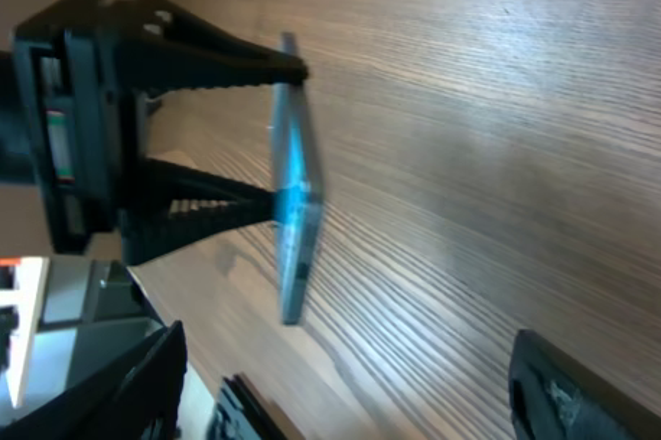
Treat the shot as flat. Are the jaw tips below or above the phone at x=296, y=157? below
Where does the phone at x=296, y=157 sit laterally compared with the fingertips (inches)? left 0.8
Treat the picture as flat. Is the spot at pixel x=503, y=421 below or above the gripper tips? below
